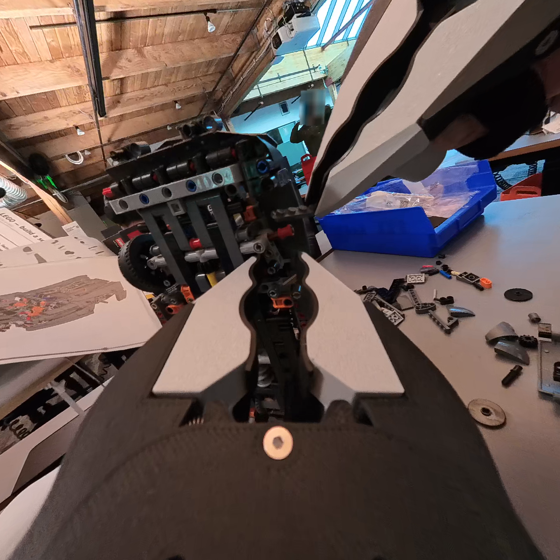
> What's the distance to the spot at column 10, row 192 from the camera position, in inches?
About 166.4 inches.
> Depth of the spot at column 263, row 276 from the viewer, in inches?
About 5.7 inches.
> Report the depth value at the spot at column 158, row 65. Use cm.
About 373.3 centimetres.
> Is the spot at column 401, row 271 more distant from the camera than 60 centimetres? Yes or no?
No.
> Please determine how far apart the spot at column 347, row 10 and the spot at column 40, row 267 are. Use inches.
About 284.9 inches.
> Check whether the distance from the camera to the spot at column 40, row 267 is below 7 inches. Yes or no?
No.
